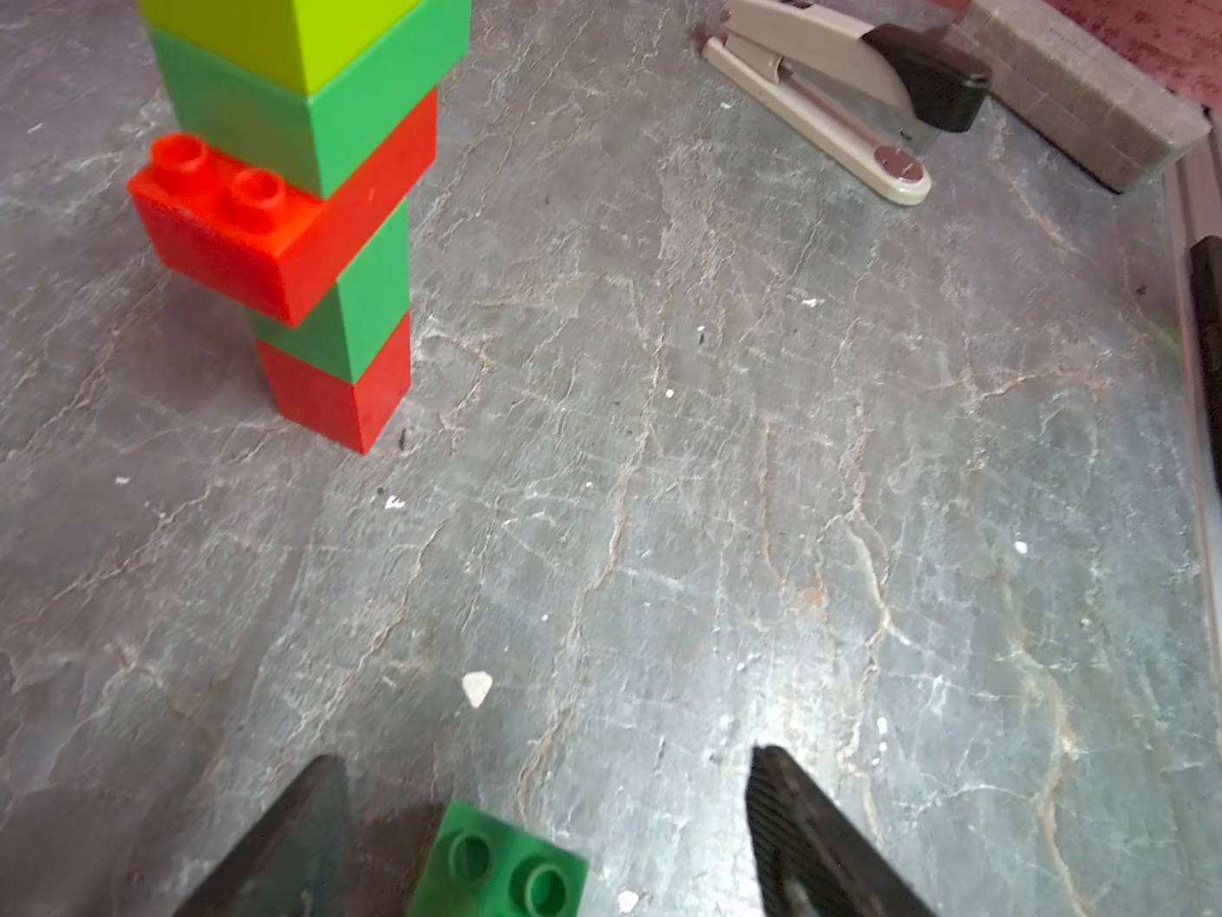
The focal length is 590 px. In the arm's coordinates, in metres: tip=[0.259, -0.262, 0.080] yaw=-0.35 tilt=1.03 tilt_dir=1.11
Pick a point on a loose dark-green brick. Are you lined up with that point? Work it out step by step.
Loose dark-green brick: pixel (498, 887)
Spot straight below the gripper: (502, 798)
Offset right in the picture: about -0.004 m
Offset up in the picture: about -0.015 m
Picture right, in the arm's axes = (cos(yaw), sin(yaw)) = (cos(-0.35), sin(-0.35)) = (0.939, -0.343)
Picture up, in the arm's axes = (-sin(yaw), cos(yaw)) = (0.343, 0.939)
Move = offset right * picture right + offset up * picture up = -0.004 * (0.939, -0.343) + (-0.015) * (0.343, 0.939) = (-0.009, -0.013) m
Target = tip + move = (0.259, -0.262) + (-0.009, -0.013) = (0.250, -0.275) m
Distance to move = sqrt((-0.009)^2 + (-0.013)^2) = 0.016 m
Lined up (within 0.02 m)? 0.016 < 0.02, so yes
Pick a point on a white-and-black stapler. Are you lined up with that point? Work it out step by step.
White-and-black stapler: pixel (849, 87)
Spot straight below the gripper: (502, 798)
Offset right in the picture: about 0.173 m
Offset up in the picture: about 0.314 m
Picture right, in the arm's axes = (cos(yaw), sin(yaw)) = (cos(-0.35), sin(-0.35)) = (0.939, -0.343)
Picture up, in the arm's axes = (-sin(yaw), cos(yaw)) = (0.343, 0.939)
Move = offset right * picture right + offset up * picture up = 0.173 * (0.939, -0.343) + 0.314 * (0.343, 0.939) = (0.270, 0.236) m
Target = tip + move = (0.259, -0.262) + (0.270, 0.236) = (0.529, -0.026) m
Distance to move = sqrt(0.270^2 + 0.236^2) = 0.359 m
Lined up (within 0.02 m)? 0.359 >= 0.02, so no
